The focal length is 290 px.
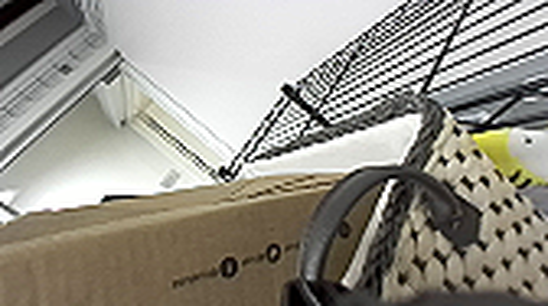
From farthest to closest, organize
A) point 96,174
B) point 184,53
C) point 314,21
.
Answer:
point 96,174 > point 184,53 > point 314,21

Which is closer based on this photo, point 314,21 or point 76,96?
point 314,21

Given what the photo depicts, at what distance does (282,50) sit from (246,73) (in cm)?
21.7

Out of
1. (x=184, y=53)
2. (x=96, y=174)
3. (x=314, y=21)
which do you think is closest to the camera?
(x=314, y=21)

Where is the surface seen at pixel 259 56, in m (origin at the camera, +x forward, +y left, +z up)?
(0.877, 0.021, 0.304)

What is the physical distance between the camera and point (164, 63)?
4.173 feet

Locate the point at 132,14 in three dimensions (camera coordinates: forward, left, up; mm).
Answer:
(1100, 520, 548)

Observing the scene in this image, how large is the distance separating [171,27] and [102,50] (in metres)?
0.619

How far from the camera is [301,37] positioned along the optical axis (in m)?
0.720

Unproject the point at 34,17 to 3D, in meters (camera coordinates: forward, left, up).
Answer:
(1.295, 1.063, 0.633)

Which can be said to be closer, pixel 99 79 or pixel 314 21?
pixel 314 21

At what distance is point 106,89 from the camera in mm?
1767

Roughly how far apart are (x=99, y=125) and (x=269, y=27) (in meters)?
2.386

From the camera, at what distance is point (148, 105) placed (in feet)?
8.461

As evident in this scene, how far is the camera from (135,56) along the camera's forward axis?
54.75 inches

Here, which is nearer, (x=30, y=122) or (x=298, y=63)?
(x=298, y=63)

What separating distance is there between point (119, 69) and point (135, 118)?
1.025 meters

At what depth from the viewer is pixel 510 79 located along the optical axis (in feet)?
1.608

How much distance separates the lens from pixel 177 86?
1.394 metres

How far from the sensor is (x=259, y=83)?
3.240ft

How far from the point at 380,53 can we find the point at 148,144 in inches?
96.84

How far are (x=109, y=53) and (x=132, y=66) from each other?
12.1 cm

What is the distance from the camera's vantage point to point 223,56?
98.4 centimetres
